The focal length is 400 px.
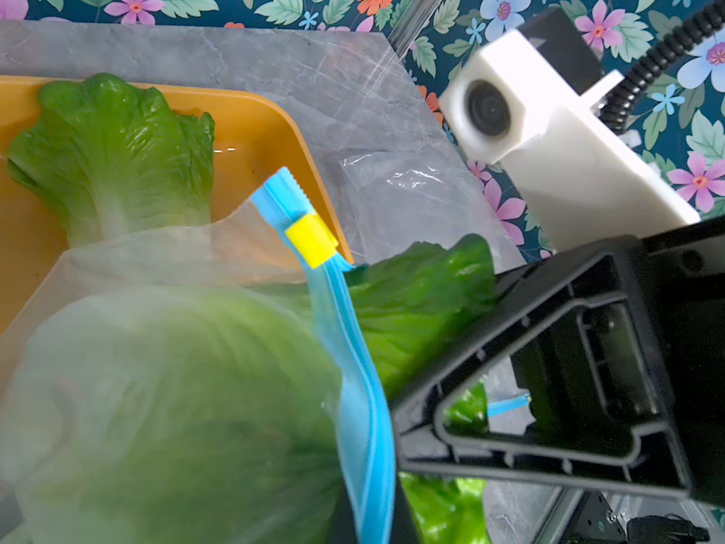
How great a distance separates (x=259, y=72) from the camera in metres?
0.532

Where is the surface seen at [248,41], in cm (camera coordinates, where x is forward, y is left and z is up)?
(54.5, 15.7, 30.0)

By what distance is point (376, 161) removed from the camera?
573 millimetres

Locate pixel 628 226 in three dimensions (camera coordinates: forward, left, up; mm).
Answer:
(121, -83, 13)

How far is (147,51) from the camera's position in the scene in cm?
46.1

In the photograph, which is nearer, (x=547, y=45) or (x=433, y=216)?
(x=547, y=45)

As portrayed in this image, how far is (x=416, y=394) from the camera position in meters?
0.100

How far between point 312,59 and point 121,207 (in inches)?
16.24

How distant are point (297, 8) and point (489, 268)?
0.601 meters

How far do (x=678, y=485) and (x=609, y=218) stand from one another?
2.78 inches

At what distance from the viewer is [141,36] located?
46.4 cm

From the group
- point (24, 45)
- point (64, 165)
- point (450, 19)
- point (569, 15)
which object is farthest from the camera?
point (450, 19)

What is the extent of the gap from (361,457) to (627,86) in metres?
0.128

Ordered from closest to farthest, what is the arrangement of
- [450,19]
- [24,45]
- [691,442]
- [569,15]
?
1. [691,442]
2. [24,45]
3. [569,15]
4. [450,19]

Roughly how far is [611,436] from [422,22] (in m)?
0.755

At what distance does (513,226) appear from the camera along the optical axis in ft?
2.344

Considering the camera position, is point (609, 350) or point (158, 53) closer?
point (609, 350)

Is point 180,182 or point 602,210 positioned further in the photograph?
point 180,182

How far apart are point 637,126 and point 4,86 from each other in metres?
0.698

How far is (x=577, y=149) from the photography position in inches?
4.80

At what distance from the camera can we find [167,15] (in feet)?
1.607

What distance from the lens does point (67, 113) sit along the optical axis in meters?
0.296

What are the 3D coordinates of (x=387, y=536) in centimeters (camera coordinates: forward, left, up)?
(7.2, -0.5, -4.3)
